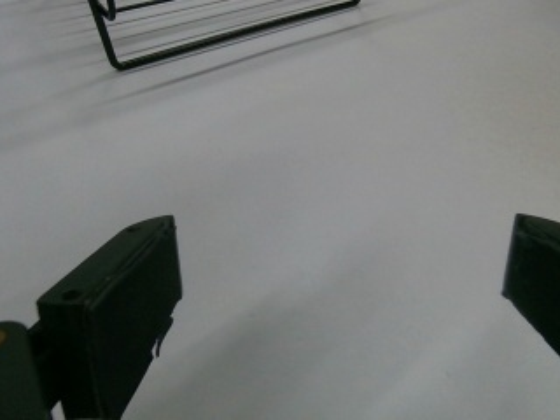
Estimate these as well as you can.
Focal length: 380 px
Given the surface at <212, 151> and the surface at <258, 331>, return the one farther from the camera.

The surface at <212, 151>

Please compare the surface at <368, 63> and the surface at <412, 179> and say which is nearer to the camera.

The surface at <412, 179>

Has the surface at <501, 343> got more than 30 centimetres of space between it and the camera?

No

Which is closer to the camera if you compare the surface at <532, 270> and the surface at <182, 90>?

The surface at <532, 270>

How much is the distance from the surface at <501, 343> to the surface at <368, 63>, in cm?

Approximately 18.8 centimetres

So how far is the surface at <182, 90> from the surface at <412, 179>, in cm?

Approximately 13.6 centimetres

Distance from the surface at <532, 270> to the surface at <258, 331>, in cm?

Approximately 9.0 centimetres

